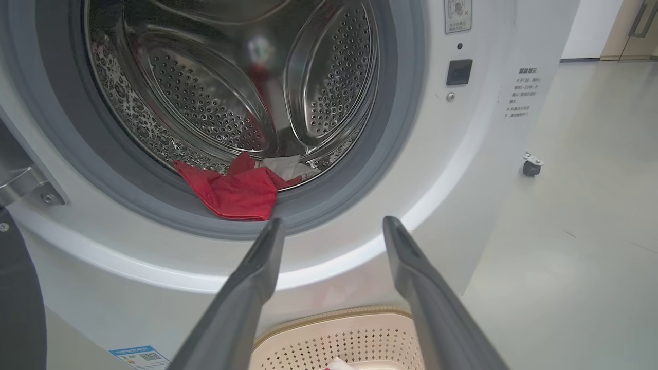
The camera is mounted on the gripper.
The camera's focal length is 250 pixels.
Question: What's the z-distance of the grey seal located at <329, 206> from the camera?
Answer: 27.2 centimeters

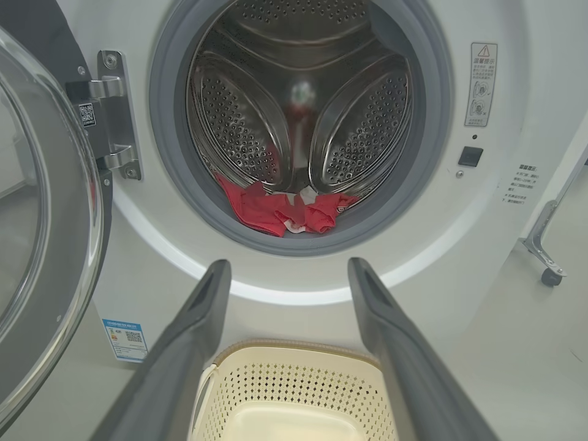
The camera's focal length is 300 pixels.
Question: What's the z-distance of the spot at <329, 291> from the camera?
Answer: 41.1 centimeters

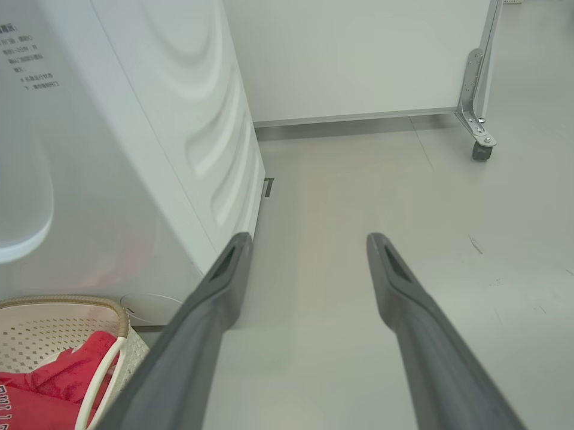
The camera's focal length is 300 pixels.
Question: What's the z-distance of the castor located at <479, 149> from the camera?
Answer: 73.4 centimeters

